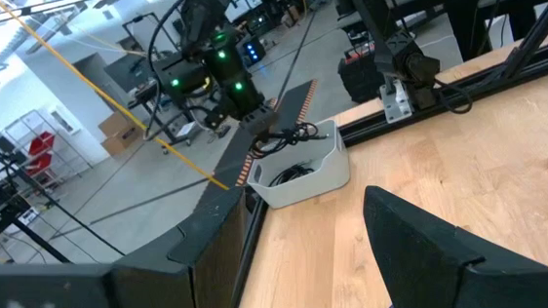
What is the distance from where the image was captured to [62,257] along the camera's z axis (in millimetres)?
2433

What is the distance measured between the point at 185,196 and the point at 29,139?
3.806 m

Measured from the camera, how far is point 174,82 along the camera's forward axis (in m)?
0.481

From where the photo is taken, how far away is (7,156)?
484.7 cm

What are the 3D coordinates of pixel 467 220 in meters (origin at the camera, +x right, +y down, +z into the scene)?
(0.250, 0.086, 0.404)

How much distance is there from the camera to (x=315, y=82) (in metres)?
3.752

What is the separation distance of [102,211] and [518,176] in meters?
4.407

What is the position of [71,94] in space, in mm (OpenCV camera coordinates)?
(-3494, -1036, 5429)

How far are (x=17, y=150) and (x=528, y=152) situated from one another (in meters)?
6.419

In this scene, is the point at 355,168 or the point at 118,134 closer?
the point at 355,168

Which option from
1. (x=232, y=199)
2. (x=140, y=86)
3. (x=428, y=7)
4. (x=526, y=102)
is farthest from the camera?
(x=140, y=86)

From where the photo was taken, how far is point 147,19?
5115mm

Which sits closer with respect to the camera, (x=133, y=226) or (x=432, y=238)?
(x=432, y=238)

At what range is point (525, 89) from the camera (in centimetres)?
54.0

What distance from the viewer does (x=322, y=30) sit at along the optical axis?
5363mm

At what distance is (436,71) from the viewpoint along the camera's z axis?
59.2 cm

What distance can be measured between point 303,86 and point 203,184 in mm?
1721

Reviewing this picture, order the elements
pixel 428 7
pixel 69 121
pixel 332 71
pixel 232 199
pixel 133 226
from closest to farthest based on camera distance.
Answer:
1. pixel 232 199
2. pixel 428 7
3. pixel 133 226
4. pixel 332 71
5. pixel 69 121

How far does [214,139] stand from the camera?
410.2 cm

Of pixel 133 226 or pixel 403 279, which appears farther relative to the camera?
pixel 133 226

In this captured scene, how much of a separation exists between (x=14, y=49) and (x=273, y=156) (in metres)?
6.002

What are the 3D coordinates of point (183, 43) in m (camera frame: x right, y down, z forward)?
(-0.133, -0.163, 0.464)

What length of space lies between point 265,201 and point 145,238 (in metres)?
2.538
